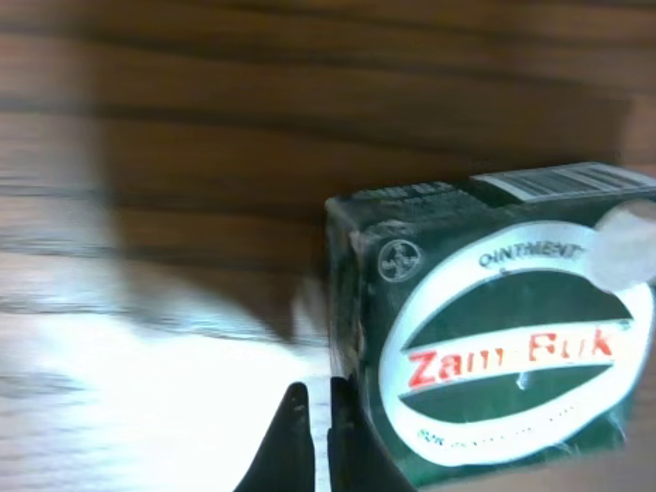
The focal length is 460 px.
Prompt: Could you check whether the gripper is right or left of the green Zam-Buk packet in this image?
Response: Left

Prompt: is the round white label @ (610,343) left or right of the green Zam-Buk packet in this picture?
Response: Right

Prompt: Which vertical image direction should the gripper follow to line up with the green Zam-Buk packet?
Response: Up

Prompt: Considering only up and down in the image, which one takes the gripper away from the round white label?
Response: Down

